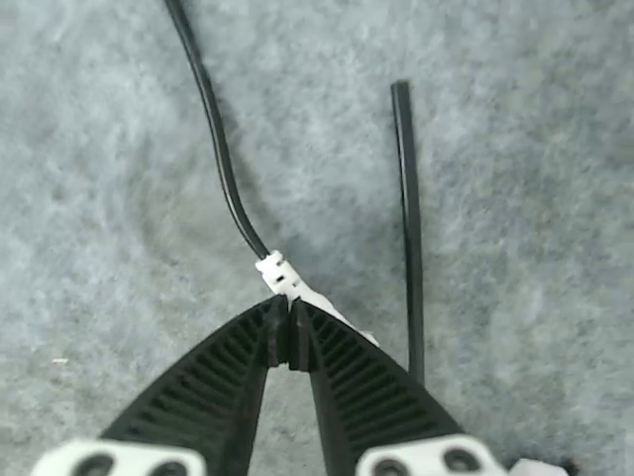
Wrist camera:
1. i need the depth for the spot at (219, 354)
The spot at (219, 354) sits about 10.3cm away.
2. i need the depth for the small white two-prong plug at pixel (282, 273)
The small white two-prong plug at pixel (282, 273) sits about 13.0cm away.
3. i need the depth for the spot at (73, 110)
The spot at (73, 110) sits about 11.4cm away.
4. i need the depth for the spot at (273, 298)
The spot at (273, 298) sits about 12.8cm away.
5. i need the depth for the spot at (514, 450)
The spot at (514, 450) sits about 16.1cm away.
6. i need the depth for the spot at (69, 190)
The spot at (69, 190) sits about 12.1cm away.
